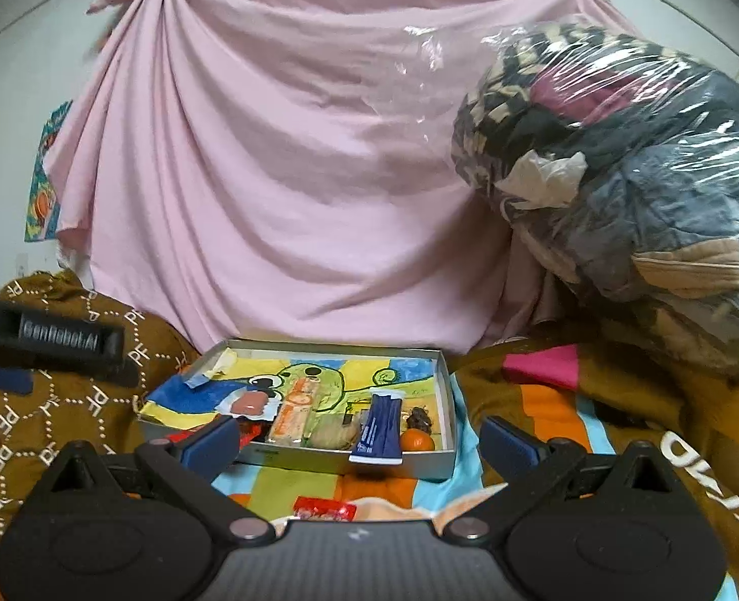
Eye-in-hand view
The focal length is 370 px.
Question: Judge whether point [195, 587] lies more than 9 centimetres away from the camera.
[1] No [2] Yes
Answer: 1

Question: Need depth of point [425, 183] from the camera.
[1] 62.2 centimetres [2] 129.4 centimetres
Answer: 1

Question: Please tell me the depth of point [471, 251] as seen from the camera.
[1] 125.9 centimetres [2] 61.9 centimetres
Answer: 2

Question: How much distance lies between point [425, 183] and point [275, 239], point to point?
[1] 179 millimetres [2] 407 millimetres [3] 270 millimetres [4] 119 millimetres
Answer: 3

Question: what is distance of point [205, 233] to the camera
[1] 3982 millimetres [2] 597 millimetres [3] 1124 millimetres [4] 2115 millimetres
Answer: 2

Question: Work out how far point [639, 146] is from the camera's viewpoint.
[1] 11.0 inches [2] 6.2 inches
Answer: 1

